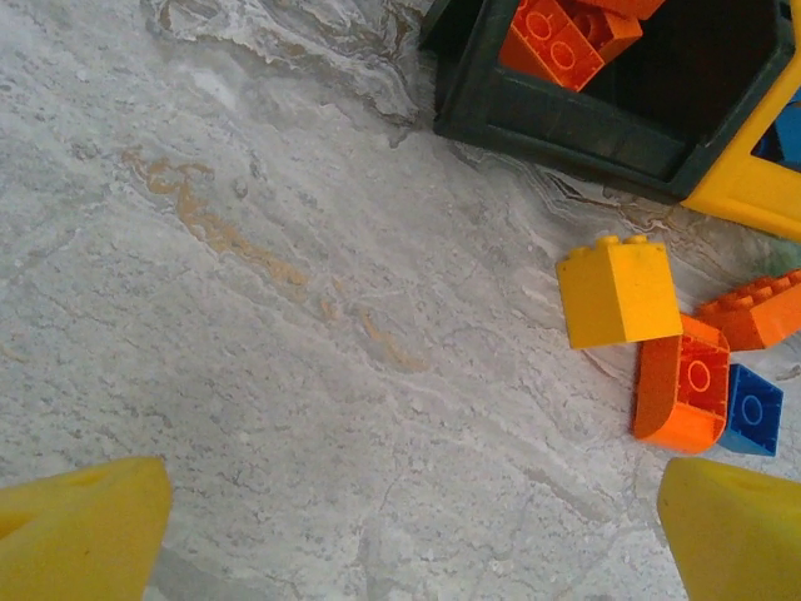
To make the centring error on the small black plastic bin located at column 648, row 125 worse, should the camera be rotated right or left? Left.
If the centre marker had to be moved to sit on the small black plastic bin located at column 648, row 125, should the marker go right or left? Right.
